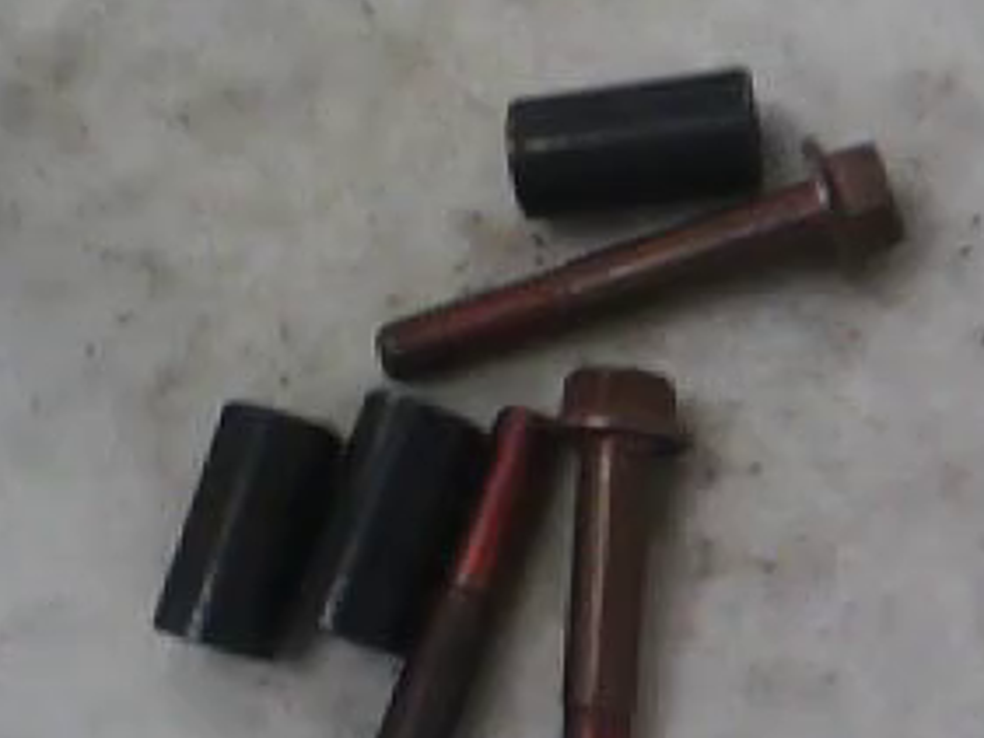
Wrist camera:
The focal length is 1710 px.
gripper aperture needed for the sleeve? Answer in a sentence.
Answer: The physical width of the sleeve comes out to 1.7 centimeters.
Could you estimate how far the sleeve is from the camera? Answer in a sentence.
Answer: The camera's distance to the sleeve comes out to 23.2 centimeters.
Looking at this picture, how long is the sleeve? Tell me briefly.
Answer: The longest side of the sleeve is approximately 3.4 centimeters.
